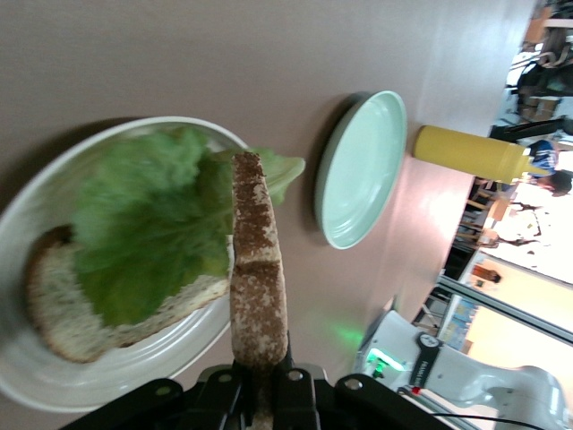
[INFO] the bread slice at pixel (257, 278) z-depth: 127 mm.
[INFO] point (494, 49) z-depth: 841 mm.
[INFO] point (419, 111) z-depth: 572 mm.
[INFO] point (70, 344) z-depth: 202 mm.
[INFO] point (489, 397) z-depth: 738 mm.
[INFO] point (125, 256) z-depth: 197 mm.
